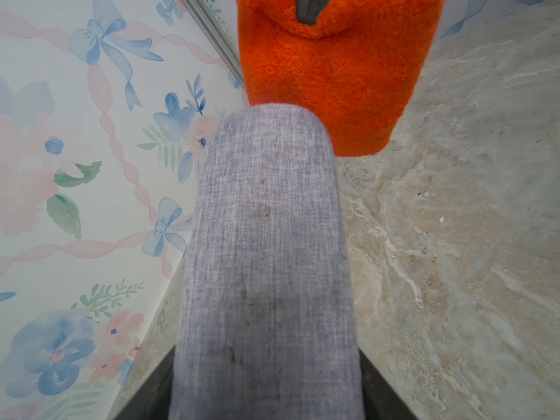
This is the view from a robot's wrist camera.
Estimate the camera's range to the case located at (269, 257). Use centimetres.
The estimated depth of the case located at (269, 257) from the camera is 8.1 cm.

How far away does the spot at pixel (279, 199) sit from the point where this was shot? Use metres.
The camera is separated from the spot at pixel (279, 199) by 0.087 m.

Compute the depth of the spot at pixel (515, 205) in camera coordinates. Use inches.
The camera is separated from the spot at pixel (515, 205) by 11.7 in.

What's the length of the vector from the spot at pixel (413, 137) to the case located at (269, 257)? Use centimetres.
In the real scene, the spot at pixel (413, 137) and the case located at (269, 257) are separated by 42.5 cm, point to point.

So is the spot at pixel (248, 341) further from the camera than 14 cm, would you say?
no

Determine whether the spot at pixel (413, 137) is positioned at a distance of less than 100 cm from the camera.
yes

